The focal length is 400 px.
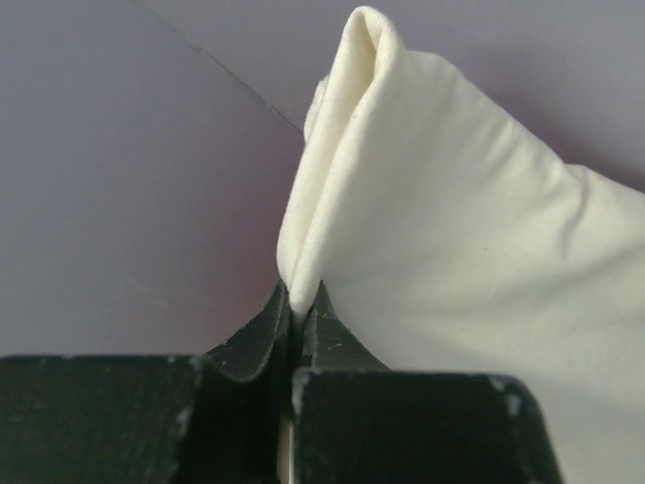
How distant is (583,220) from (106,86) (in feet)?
0.838

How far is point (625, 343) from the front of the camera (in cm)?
19.9

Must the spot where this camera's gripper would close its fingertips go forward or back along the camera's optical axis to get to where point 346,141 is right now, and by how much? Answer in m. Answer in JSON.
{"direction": "back", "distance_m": 0.025}

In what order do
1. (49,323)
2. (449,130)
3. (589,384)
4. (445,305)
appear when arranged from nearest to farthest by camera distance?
(449,130), (445,305), (589,384), (49,323)

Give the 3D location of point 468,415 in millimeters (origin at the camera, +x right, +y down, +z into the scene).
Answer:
(12, 14, 31)

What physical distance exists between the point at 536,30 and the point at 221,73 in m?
0.194

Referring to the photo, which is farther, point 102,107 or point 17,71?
point 102,107

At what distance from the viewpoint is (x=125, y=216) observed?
0.237 meters

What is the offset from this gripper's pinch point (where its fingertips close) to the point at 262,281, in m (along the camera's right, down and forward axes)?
(-0.043, 0.013, 0.179)

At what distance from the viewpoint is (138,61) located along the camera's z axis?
223 millimetres

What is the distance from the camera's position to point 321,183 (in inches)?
4.89

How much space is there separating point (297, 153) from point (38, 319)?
21.0 cm

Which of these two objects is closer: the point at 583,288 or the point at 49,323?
the point at 583,288

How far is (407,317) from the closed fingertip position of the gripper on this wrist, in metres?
0.050

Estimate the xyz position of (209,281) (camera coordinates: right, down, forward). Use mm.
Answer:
(-82, 27, 290)

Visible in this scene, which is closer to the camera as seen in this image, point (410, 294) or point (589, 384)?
point (410, 294)

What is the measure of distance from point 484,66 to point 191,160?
183mm

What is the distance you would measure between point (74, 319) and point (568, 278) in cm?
27.0

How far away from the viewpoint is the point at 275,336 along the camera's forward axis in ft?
0.301

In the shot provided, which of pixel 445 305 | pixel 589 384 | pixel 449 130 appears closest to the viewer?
pixel 449 130

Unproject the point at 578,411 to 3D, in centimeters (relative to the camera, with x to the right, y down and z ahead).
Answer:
(13.2, 8.5, 19.9)

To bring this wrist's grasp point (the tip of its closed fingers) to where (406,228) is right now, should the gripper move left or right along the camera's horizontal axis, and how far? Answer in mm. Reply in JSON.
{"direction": "right", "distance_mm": 41}

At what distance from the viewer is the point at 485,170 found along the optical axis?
0.167 m

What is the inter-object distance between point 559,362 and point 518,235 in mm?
73

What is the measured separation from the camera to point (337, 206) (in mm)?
125

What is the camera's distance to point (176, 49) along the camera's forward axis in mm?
237

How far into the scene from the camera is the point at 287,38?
0.212m
